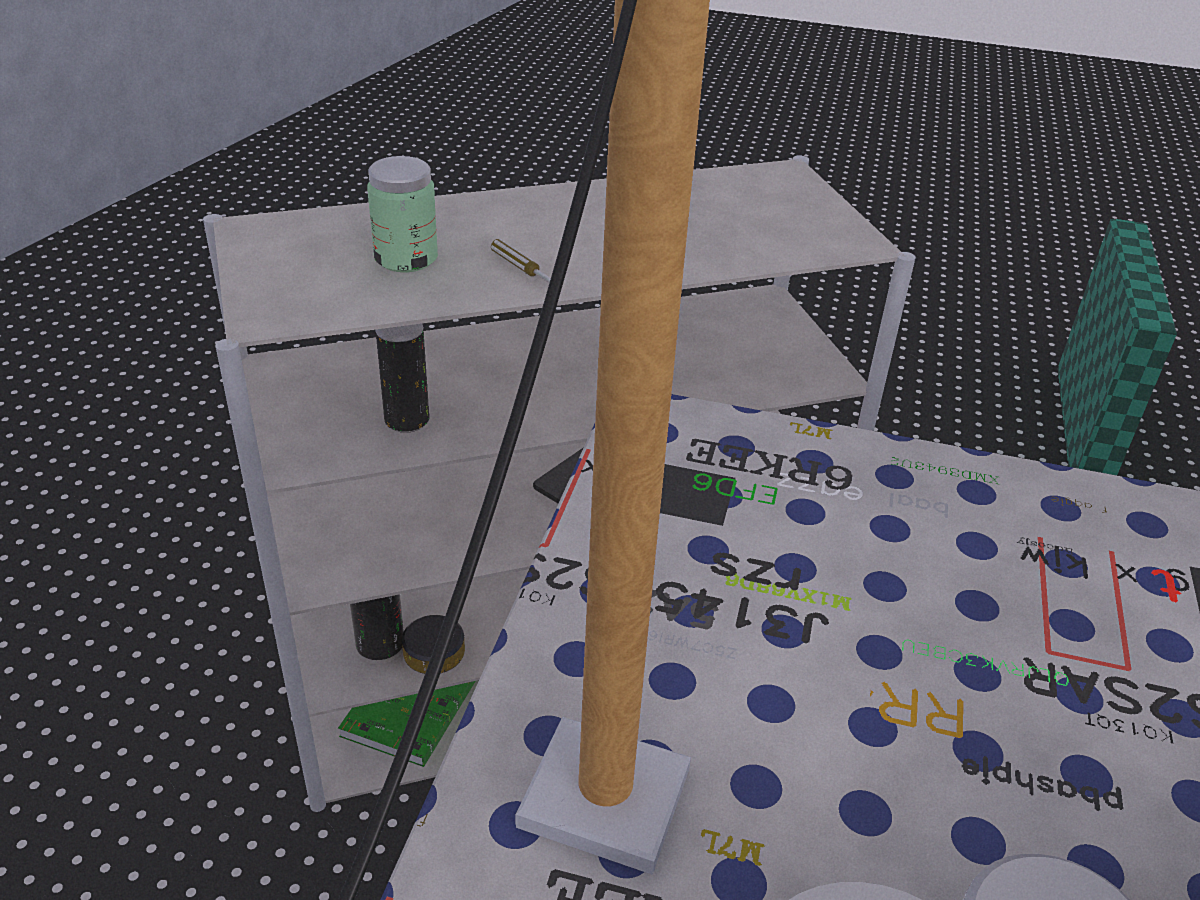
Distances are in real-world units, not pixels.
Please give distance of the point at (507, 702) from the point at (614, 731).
About 0.117m, straight-line.
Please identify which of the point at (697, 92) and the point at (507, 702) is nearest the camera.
The nearer one is the point at (697, 92).
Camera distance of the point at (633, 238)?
Close to 0.355m.
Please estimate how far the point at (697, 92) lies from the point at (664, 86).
Roughly 0.013m.
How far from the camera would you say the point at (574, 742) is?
0.573m.
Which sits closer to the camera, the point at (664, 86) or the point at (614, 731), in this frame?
The point at (664, 86) is the nearer one.
